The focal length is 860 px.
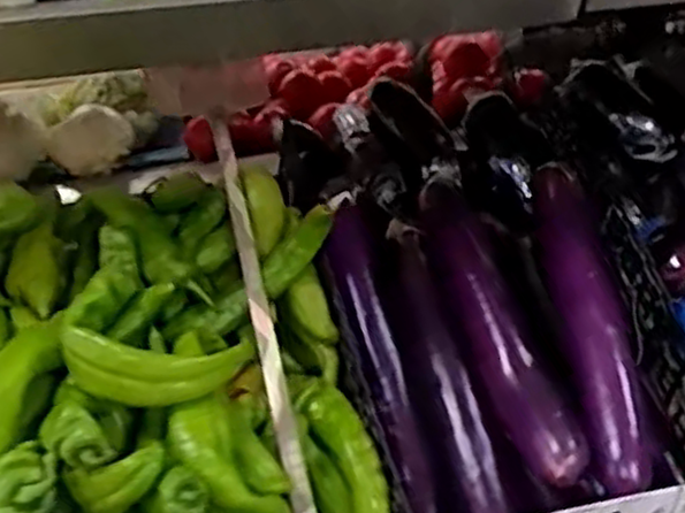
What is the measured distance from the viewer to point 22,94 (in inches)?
53.62

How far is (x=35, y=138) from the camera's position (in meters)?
1.12

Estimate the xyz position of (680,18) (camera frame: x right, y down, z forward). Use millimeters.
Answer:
(500, -351, 1259)

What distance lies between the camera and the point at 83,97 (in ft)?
4.38

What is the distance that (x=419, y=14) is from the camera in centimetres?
72.5

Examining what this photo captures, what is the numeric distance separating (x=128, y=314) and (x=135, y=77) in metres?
0.64

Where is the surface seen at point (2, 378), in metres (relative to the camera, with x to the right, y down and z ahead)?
(-0.269, 0.097, 0.691)

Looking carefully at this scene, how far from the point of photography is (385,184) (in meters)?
0.93

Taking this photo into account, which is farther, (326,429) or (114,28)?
(326,429)

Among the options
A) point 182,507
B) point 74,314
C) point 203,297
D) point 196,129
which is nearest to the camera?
point 182,507

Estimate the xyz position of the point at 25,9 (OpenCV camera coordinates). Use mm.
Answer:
(-238, -186, 654)

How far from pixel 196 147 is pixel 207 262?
324mm

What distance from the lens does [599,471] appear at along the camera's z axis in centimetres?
71.4

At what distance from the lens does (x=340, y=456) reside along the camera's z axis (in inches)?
30.28

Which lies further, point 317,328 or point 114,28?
point 317,328

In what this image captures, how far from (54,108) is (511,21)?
2.860ft

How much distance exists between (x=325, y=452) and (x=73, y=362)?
241mm

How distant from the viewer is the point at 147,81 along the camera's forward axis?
1305 mm

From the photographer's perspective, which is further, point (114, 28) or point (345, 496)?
point (345, 496)

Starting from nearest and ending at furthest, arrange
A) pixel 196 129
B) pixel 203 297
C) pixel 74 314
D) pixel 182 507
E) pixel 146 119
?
pixel 182 507 < pixel 74 314 < pixel 203 297 < pixel 196 129 < pixel 146 119

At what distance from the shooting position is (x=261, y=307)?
33.79 inches

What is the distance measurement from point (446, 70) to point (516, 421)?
734 mm

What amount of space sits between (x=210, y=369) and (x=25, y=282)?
26.4 cm
